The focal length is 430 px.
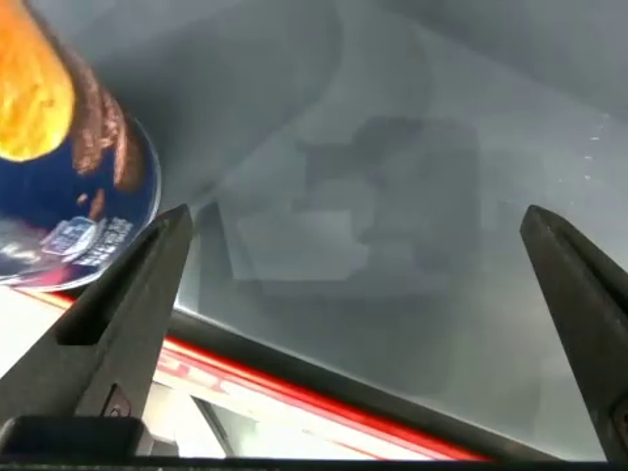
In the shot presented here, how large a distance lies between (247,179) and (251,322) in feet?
0.162

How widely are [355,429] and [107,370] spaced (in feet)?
0.316

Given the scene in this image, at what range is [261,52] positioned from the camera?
16.3 centimetres

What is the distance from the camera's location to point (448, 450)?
0.145 m

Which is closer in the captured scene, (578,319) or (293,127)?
(578,319)

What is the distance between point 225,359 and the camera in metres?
0.143

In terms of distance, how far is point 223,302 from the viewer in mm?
143

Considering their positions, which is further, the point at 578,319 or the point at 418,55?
the point at 418,55

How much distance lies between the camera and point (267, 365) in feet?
0.470

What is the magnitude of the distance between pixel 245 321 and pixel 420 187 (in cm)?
8.0

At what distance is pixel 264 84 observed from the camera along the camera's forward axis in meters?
0.160

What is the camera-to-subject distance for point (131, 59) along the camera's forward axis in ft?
0.510

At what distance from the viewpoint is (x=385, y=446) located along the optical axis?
5.83 inches

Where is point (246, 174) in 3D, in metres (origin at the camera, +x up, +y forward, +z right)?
(0.021, 0.152, -0.023)

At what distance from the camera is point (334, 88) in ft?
0.538

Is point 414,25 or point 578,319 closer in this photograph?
point 578,319

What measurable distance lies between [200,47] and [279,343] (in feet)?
0.364

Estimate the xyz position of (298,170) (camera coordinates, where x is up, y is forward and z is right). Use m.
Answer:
(0.023, 0.155, -0.005)

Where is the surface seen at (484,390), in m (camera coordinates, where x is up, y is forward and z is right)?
(-0.055, 0.150, 0.060)

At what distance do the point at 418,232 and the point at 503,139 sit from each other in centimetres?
5.5
